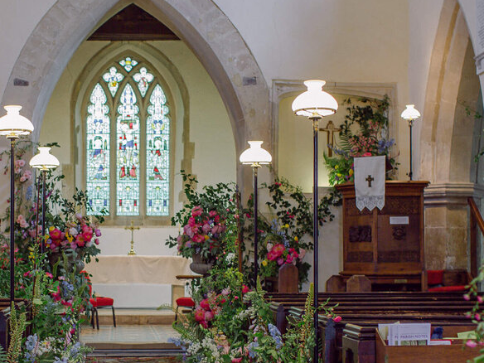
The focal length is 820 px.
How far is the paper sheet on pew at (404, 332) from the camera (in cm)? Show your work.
Endpoints: (377, 333), (430, 333)
Real span: about 19.5 cm
Span in the image = 430 - 377 = 53 px
Distance = focal length * real span / span in the image = 820 * 19.5 / 53 = 301.7 cm
